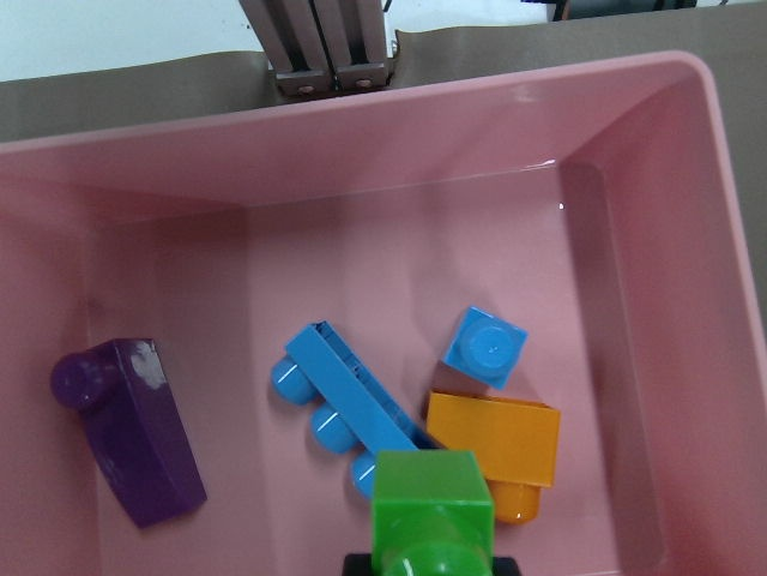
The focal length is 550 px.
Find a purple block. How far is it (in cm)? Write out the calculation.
Position in the image: (113, 383)
Endpoints: (95, 346), (158, 521)
Size in pixels = sqrt((158 - 95)**2 + (521 - 346)**2) = 186 px
Physical size ~ 9.5 cm
Depth = focal length * physical size / size in pixels = 550 * 9.5 / 186 = 28.1 cm
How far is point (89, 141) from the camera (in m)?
0.224
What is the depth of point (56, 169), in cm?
24.7
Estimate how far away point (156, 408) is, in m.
0.291
